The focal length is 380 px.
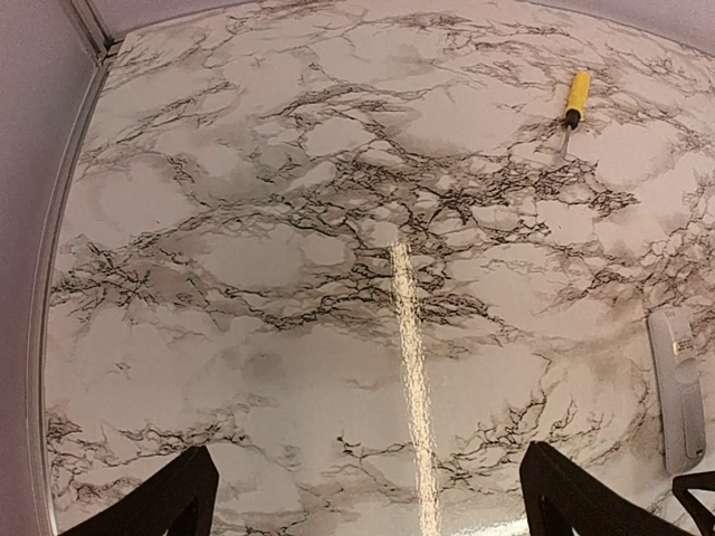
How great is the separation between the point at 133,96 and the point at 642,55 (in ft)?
2.185

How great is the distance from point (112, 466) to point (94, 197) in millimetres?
233

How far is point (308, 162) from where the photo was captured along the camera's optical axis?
0.961 ft

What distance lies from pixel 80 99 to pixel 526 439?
0.582 metres

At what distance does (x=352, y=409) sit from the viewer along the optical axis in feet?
0.773

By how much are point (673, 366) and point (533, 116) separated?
0.848ft

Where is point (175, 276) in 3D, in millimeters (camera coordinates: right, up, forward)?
(-142, 0, 260)

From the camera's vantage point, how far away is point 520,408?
0.237 meters

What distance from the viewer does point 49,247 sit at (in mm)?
267

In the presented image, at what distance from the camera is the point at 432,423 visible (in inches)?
9.19

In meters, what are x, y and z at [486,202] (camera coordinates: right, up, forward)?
(0.097, 0.058, 0.285)

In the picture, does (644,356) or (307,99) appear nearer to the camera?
(644,356)

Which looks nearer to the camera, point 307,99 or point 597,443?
point 597,443

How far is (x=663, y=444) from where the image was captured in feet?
0.736

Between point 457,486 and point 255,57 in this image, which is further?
point 255,57

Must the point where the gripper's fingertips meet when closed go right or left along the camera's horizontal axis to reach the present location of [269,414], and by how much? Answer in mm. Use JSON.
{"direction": "left", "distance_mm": 64}

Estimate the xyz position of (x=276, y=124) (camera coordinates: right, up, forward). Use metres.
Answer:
(-0.077, 0.132, 0.305)

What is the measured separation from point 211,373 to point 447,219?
20.5 cm

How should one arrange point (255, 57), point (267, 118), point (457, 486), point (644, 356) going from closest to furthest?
1. point (457, 486)
2. point (644, 356)
3. point (267, 118)
4. point (255, 57)

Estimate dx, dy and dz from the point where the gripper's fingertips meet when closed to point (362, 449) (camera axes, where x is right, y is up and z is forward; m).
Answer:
(-0.002, -0.059, 0.134)

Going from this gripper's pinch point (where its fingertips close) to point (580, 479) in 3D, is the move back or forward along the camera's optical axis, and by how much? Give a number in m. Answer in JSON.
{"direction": "back", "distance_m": 0.026}

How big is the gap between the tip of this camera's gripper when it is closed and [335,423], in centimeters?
14.7

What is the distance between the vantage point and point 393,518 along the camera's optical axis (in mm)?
213

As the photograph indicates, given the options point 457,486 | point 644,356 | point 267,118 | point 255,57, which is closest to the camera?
point 457,486

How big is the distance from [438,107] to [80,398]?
1.284ft

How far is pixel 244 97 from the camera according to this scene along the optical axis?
1.036 feet

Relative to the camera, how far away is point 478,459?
22.6 cm
